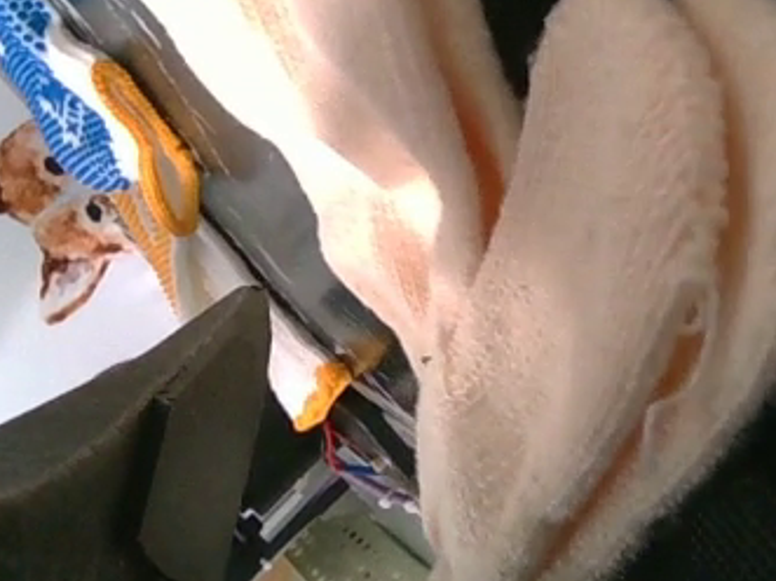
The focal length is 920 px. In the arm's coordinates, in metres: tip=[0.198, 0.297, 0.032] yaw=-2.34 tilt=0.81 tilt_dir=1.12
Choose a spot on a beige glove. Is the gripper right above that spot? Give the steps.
Beige glove: at (594, 275)
Going straight down, the gripper lands at: (416, 305)
Gap right in the image ≈ 0.027 m
Gap up in the image ≈ 0.065 m
Image right, in the arm's axes = (cos(yaw), sin(yaw)) = (cos(-2.34), sin(-2.34)) = (-0.696, -0.718)
Image up, in the arm's axes = (-sin(yaw), cos(yaw)) = (0.718, -0.696)
Move = gap right × image right + gap up × image up = 0.027 × (-0.696, -0.718) + 0.065 × (0.718, -0.696) = (0.028, -0.065) m
Target = tip + move = (0.198, 0.297) + (0.028, -0.065) = (0.226, 0.232) m
Length of the move = √(0.028² + (-0.065)²) = 0.071 m
Lined up (within 0.02 m)? 0.071 ≥ 0.02, so no
